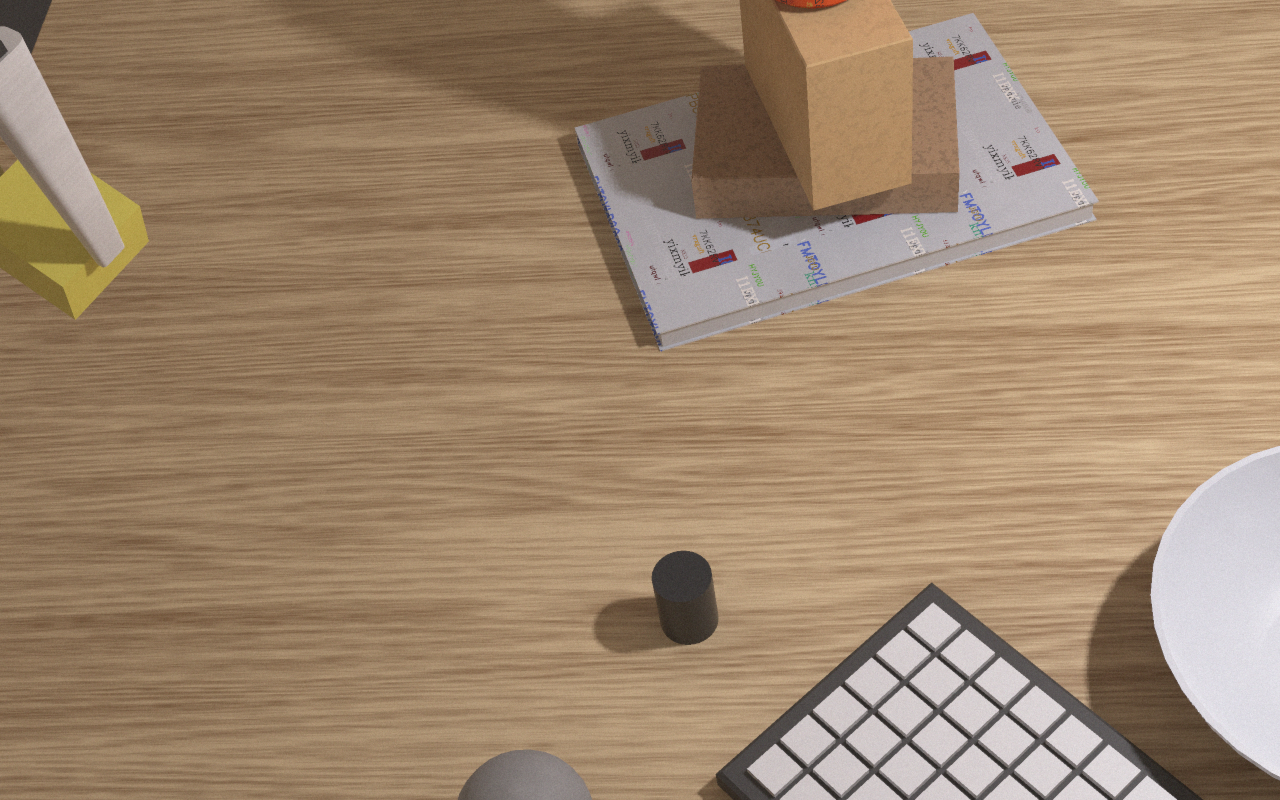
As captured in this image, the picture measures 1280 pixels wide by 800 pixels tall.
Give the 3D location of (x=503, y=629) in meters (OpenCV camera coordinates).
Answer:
(-0.062, 0.104, 0.786)

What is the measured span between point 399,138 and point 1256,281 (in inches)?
18.63

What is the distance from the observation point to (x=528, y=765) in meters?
0.683

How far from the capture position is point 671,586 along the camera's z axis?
747 mm

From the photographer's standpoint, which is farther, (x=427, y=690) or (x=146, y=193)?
(x=146, y=193)

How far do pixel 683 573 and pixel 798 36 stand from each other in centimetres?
25.5

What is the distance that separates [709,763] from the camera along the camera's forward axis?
0.734 m

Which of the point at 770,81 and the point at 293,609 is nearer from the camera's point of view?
the point at 293,609

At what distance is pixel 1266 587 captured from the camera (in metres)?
0.747

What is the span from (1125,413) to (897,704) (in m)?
0.198

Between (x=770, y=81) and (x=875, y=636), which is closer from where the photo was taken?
(x=875, y=636)

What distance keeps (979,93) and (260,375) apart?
41.3 centimetres

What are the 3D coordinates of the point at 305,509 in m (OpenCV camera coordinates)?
(-0.162, 0.053, 0.841)

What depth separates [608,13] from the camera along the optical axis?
3.426ft

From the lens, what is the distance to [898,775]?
702mm

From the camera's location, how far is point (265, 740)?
0.765 metres

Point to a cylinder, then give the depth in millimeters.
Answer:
(685,597), 743 millimeters

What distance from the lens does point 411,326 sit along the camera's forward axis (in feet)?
2.974
